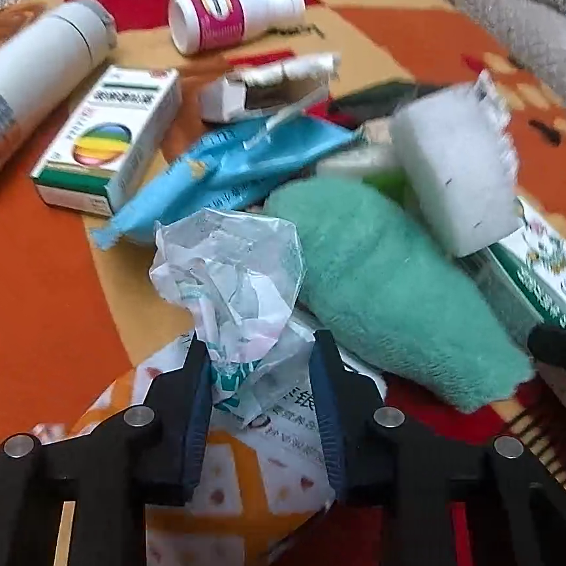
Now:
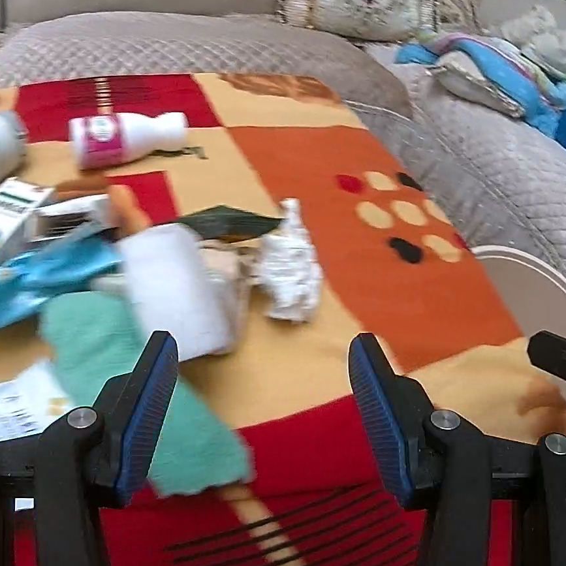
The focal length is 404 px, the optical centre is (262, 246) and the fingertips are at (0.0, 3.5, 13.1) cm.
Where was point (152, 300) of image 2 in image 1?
[461, 176]
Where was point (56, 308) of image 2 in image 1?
[290, 202]
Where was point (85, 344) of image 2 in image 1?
[351, 244]
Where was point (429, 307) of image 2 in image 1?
out of view
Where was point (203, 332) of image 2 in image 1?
[509, 211]
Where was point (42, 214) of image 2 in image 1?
[243, 81]
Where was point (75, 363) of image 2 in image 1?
[342, 271]
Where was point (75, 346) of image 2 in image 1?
[336, 248]
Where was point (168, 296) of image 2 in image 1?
[477, 170]
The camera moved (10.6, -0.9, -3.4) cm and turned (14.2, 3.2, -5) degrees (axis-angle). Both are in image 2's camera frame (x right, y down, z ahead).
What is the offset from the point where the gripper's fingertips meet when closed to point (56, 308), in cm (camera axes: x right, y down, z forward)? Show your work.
Same point in image 1: (290, 202)
Lens distortion: too large to triangulate
Depth ≈ 18.4 cm
Right of the camera ≈ -10.4 cm
Down from the camera ≈ 3.1 cm
Offset = (right, down, depth) − fingertips = (-10.4, 3.1, 18.4) − (0.0, 3.5, 13.1) = (-10.4, -0.4, 5.3) cm
Would closing now pinch that exact spot? no
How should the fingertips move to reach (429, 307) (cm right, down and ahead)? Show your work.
Same point in image 1: out of view, so can't triangulate
Depth ≈ 28.6 cm
Right of the camera ≈ 12.7 cm
Down from the camera ≈ 4.6 cm
Offset = (right, down, depth) − fingertips = (12.7, 4.6, 28.6) − (0.0, 3.5, 13.1) = (12.7, 1.1, 15.5) cm
Would closing now pinch that exact spot? no
